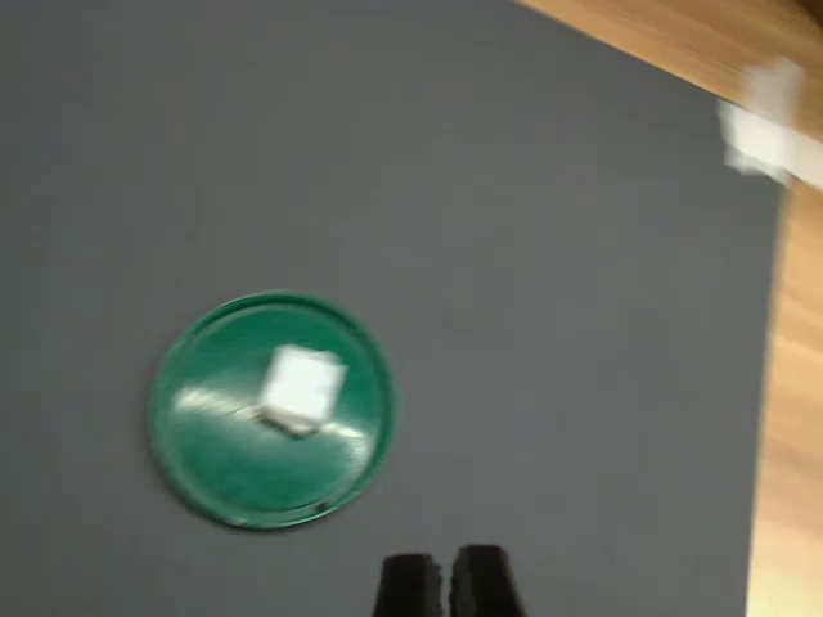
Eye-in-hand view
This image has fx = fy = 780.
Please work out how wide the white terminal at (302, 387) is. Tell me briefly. About 2.7cm across.
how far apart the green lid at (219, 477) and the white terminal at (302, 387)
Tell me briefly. 4.4cm or so.
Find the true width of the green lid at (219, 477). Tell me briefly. I'd estimate 8.9cm.
